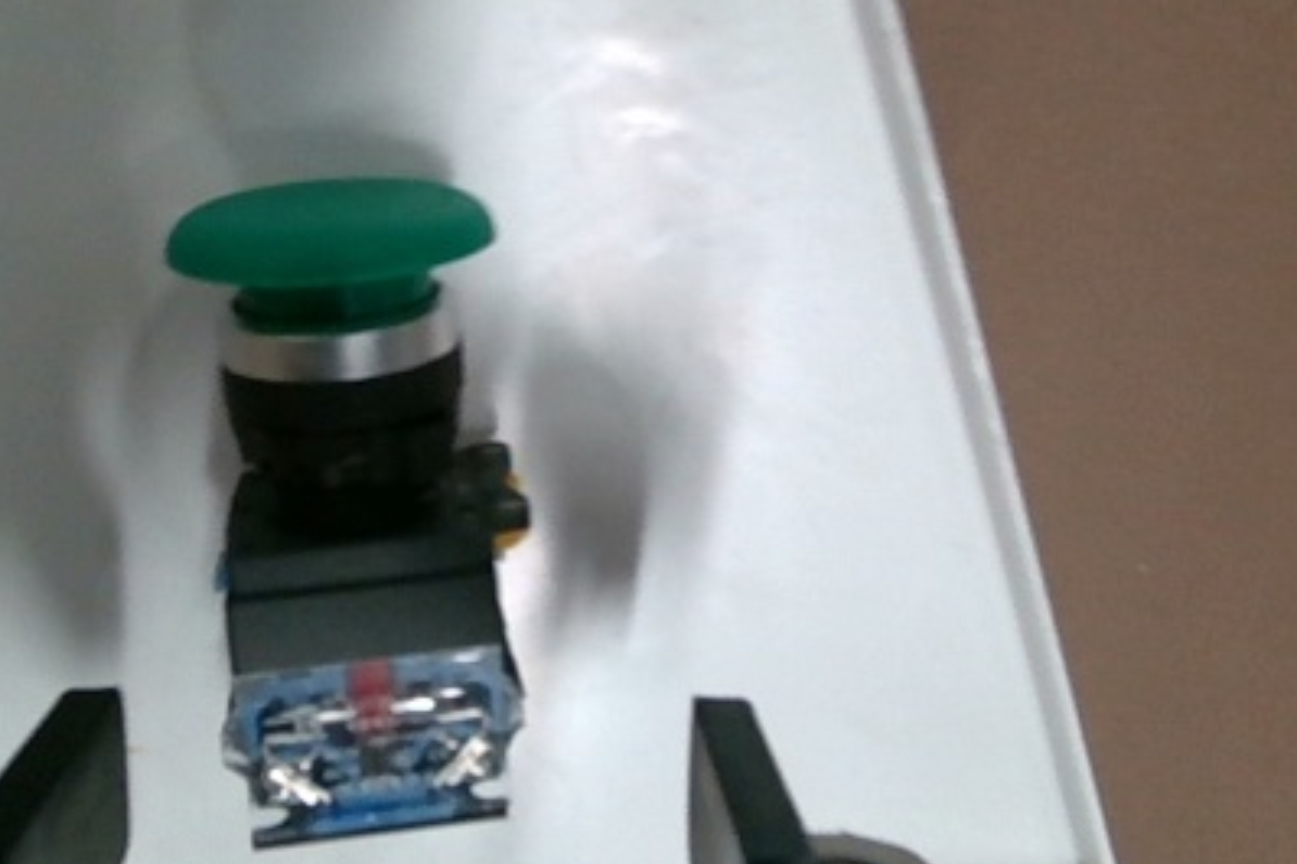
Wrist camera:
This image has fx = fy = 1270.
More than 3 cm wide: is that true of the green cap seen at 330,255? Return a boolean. False
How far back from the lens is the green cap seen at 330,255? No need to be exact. Approximately 16 cm.
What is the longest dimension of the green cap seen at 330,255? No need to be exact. Approximately 4 cm.
